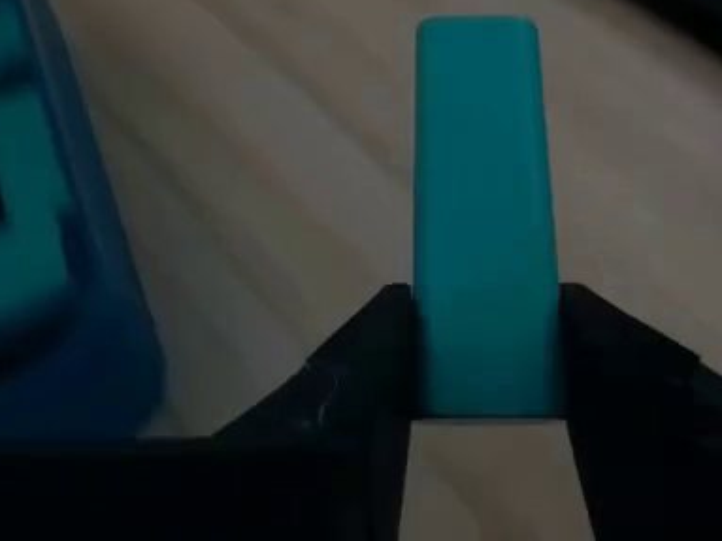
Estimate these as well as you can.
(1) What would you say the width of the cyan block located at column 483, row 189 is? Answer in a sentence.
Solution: For the cyan block located at column 483, row 189, the width is 2.3cm.
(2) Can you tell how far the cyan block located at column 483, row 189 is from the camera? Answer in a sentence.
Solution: From the lens, the cyan block located at column 483, row 189 is about 10.7cm away.
